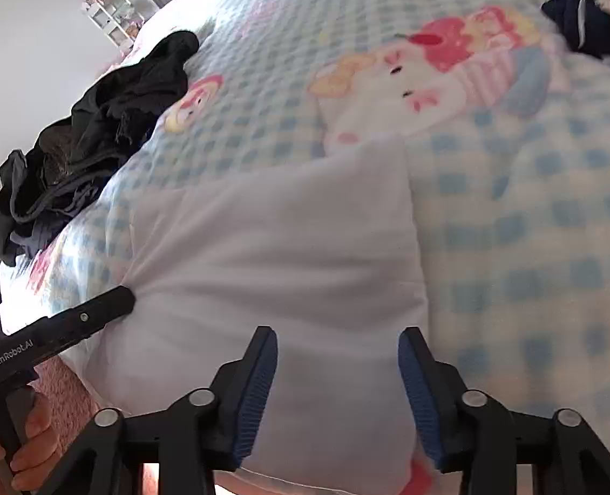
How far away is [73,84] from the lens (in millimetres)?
1846

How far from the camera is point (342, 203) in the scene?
154 mm

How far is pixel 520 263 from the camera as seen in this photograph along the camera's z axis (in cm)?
11.9

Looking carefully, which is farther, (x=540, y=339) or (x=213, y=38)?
(x=213, y=38)

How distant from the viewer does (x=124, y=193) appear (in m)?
0.35

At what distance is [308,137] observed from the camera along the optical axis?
0.24m

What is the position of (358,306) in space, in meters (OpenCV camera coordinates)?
(0.023, 0.025, 0.138)

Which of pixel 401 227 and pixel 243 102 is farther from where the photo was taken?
pixel 243 102

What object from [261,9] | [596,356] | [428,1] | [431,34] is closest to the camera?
[596,356]

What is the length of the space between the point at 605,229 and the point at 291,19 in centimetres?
51.0

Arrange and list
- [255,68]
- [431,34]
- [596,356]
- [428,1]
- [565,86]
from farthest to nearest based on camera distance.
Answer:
[255,68]
[428,1]
[431,34]
[565,86]
[596,356]

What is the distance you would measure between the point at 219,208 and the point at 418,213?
0.11 meters

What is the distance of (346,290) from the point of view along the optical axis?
14.1 cm

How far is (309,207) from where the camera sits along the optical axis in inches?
6.26

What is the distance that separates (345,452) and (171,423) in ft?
0.27

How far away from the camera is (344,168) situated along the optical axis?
0.16 m

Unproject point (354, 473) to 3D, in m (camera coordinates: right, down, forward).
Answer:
(0.019, 0.094, 0.113)

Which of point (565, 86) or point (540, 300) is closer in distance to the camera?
point (540, 300)

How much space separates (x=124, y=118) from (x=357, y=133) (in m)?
0.38

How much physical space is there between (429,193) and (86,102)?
1.912 feet

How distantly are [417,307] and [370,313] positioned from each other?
0.066 feet

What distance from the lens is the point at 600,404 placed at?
79 millimetres

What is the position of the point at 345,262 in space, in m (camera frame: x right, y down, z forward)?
(0.018, 0.006, 0.145)
